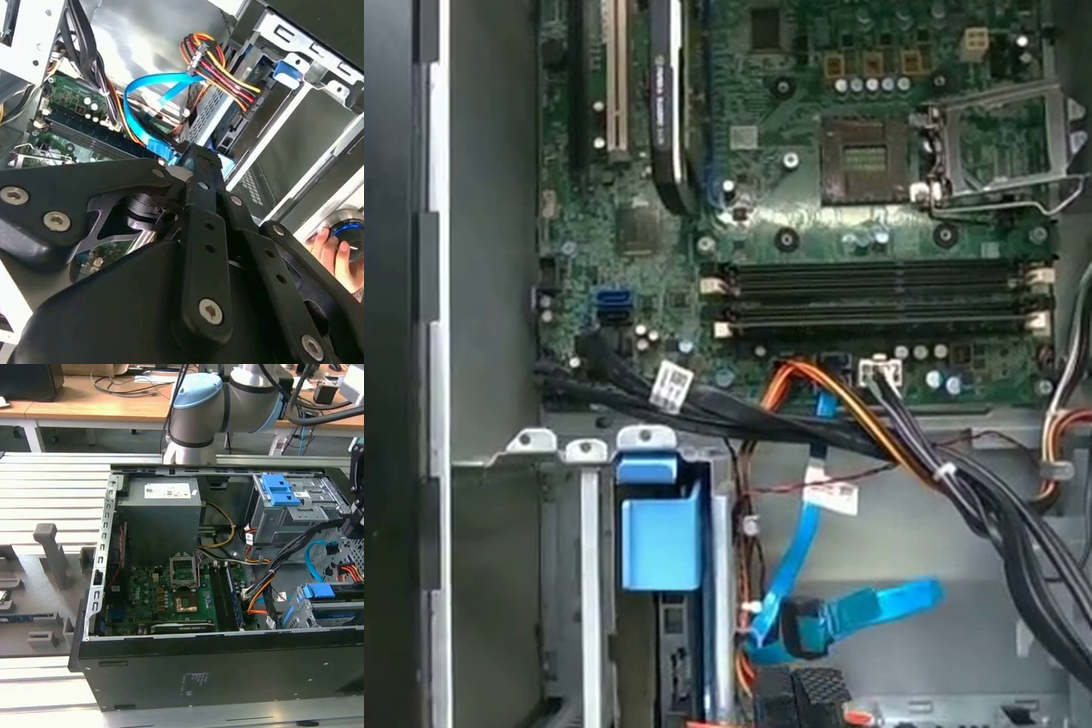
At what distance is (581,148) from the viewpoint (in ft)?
1.239

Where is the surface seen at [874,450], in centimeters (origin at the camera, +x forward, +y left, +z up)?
(30.9, -5.9, -3.5)

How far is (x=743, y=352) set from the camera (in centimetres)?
36.6

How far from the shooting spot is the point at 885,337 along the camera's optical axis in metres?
0.355

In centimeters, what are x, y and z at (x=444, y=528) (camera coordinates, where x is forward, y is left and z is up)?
(21.7, 8.0, -4.7)

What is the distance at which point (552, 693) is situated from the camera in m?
0.370

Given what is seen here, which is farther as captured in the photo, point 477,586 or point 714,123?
point 714,123

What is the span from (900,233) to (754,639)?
0.651 feet

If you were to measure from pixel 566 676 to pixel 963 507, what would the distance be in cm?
21.0

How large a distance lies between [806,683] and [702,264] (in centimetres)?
22.8

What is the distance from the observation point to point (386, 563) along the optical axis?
0.210m

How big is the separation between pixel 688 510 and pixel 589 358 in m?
0.120

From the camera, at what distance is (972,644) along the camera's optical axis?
36.3 cm

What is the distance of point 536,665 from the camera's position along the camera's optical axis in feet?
1.151

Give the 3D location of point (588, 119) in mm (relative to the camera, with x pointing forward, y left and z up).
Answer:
(379, 67, 117)

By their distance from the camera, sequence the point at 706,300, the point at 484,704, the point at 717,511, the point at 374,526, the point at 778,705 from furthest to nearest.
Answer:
the point at 706,300
the point at 484,704
the point at 717,511
the point at 374,526
the point at 778,705

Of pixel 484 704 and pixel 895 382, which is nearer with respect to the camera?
pixel 484 704

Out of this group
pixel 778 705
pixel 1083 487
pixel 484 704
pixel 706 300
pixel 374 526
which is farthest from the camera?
pixel 706 300

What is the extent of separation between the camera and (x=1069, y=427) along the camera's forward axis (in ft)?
1.077

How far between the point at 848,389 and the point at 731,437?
5.2cm

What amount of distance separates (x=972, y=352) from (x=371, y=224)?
257mm

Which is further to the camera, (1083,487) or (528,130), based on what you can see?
(528,130)

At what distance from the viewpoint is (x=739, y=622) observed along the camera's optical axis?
29.0cm
